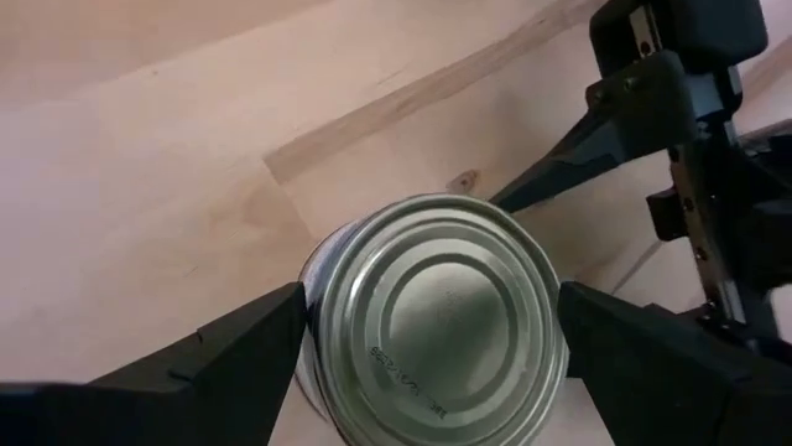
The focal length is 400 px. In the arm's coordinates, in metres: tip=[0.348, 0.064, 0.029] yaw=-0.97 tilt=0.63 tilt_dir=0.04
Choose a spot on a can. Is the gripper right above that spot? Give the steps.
Can: pixel (432, 323)
Spot straight below the gripper: (427, 296)
Error right in the image: about 0.002 m
Error up in the image: about -0.008 m
Image right, in the arm's axes = (cos(yaw), sin(yaw)) = (cos(-0.97), sin(-0.97)) = (0.565, -0.825)
Image up, in the arm's axes = (-sin(yaw), cos(yaw)) = (0.825, 0.565)
Move = error right * image right + error up * image up = 0.002 * (0.565, -0.825) + (-0.008) * (0.825, 0.565) = (-0.005, -0.006) m
Target = tip + move = (0.348, 0.064) + (-0.005, -0.006) = (0.343, 0.058) m
Distance to move = sqrt((-0.005)^2 + (-0.006)^2) = 0.008 m
Lined up (within 0.02 m)? 0.008 < 0.02, so yes
